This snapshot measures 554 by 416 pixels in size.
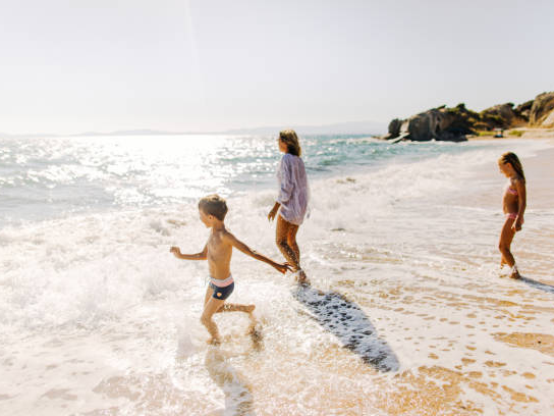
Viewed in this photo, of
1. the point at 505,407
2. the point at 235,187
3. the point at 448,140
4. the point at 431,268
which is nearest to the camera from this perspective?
the point at 505,407

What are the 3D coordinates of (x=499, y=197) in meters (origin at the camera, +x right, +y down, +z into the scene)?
(6.55, -0.31, 10.07)

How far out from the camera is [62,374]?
9.92 feet

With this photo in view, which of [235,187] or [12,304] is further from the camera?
[235,187]

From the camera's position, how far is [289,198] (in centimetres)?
474

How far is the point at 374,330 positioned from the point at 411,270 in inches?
73.4

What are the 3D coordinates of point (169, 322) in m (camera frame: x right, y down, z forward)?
(-1.15, 1.23, 3.82)

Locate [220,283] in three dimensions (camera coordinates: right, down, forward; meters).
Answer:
(-0.52, 0.71, 3.30)

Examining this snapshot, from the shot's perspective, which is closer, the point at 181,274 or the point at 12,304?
the point at 12,304

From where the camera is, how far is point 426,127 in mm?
76385

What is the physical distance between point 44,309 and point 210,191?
13574 millimetres

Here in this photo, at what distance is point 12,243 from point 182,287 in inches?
166

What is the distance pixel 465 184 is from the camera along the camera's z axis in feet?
45.3

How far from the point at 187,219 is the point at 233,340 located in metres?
6.55

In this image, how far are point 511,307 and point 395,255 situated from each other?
215cm

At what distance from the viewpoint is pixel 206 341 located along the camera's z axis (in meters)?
3.41

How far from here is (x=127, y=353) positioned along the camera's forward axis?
10.7 feet

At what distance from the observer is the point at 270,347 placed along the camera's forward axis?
10.6 ft

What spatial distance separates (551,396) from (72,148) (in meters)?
77.8

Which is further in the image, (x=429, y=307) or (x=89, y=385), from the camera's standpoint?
(x=429, y=307)

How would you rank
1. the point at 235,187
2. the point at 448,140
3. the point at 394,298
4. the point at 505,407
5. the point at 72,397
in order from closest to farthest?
the point at 505,407 < the point at 72,397 < the point at 394,298 < the point at 235,187 < the point at 448,140

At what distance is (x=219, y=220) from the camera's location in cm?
322

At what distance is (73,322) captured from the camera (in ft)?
12.9
